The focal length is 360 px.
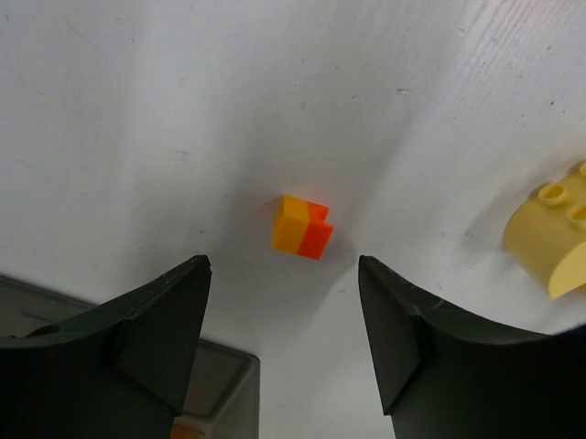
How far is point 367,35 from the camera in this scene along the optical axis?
0.366 ft

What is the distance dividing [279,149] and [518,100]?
8.5cm

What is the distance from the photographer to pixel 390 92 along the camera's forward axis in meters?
0.121

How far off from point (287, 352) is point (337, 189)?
0.316 feet

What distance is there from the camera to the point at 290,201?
0.449 feet

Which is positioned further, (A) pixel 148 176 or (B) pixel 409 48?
(A) pixel 148 176

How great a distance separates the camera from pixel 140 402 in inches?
3.35

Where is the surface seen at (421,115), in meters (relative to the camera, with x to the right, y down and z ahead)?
(0.044, -0.038, 0.125)

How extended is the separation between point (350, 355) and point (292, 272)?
0.065 m

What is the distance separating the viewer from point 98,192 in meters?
0.137

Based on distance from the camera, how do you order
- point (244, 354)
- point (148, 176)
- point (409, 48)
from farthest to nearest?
point (244, 354) > point (148, 176) > point (409, 48)

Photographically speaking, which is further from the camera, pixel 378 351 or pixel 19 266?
pixel 19 266

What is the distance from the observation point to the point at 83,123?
0.123 metres

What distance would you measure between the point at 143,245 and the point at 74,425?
0.093 meters

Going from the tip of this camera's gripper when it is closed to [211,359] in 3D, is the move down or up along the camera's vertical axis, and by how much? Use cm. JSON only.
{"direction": "down", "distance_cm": 5.3}

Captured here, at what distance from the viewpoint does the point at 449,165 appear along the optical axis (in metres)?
0.135

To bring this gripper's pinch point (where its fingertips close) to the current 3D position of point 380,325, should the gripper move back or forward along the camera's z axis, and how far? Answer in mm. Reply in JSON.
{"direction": "back", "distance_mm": 38}

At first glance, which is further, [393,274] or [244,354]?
[244,354]

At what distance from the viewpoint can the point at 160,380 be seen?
0.097 m

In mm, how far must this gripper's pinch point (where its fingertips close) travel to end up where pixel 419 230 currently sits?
60

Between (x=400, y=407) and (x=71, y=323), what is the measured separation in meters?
0.083

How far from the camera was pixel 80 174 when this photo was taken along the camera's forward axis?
0.133 metres

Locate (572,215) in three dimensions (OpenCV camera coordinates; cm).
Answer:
(9.7, -0.3, 12.4)

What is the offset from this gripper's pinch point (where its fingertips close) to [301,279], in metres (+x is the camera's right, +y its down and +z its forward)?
(0.009, 0.009, 0.013)

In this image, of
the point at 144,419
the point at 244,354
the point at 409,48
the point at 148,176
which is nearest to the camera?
the point at 144,419

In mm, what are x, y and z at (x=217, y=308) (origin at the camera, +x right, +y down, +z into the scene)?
(-37, 40, 170)

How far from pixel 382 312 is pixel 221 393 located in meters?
0.134
